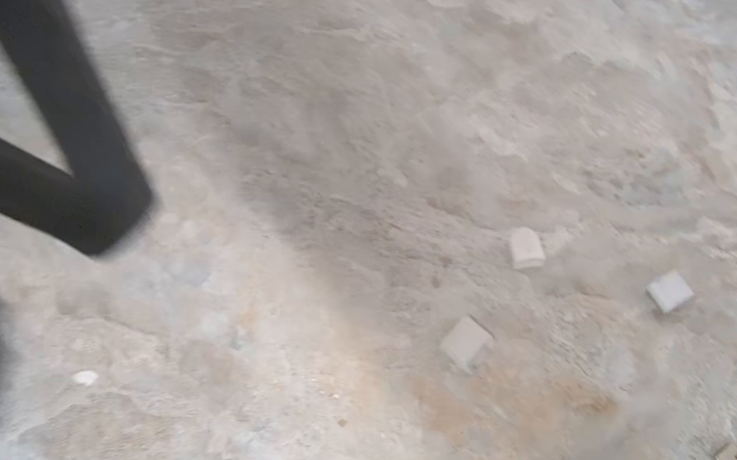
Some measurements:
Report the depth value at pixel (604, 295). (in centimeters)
approx. 27.9cm

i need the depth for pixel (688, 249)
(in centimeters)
approx. 29.2cm

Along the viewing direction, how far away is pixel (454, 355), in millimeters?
approx. 265mm

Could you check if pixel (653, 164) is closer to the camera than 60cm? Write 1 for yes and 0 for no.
1

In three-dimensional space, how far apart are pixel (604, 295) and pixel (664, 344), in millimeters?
approx. 39mm

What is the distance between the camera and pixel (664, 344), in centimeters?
approx. 26.4cm

